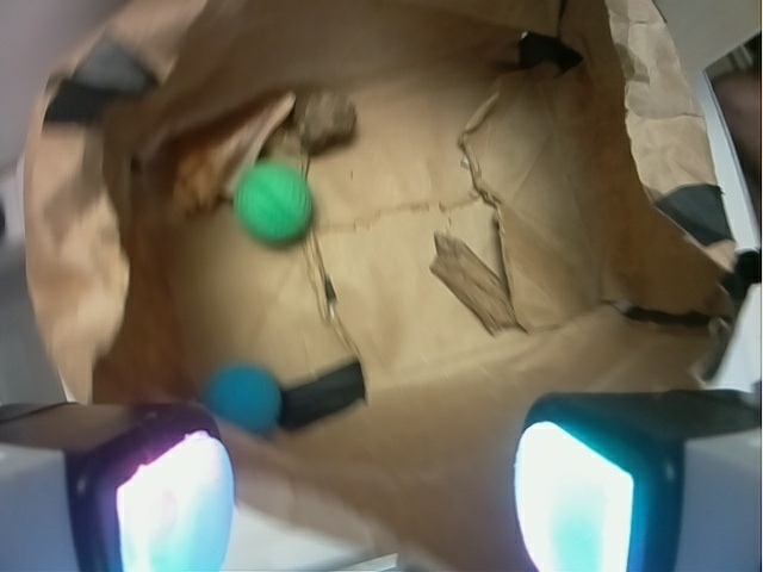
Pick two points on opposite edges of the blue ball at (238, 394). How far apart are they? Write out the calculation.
True size ≈ 3.9 cm
Edges: (206, 384), (280, 408)
Apparent size = sqrt((280 - 206)^2 + (408 - 384)^2) = 78 px
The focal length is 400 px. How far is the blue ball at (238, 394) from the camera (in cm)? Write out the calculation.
Depth = focal length * true size / apparent size = 400 * 3.9 / 78 = 20.0 cm
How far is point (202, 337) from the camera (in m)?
0.224
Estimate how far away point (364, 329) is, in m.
0.225
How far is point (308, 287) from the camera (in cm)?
22.5
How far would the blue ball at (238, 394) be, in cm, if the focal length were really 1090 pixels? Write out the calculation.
Depth = focal length * true size / apparent size = 1090 * 3.9 / 78 = 54.5 cm
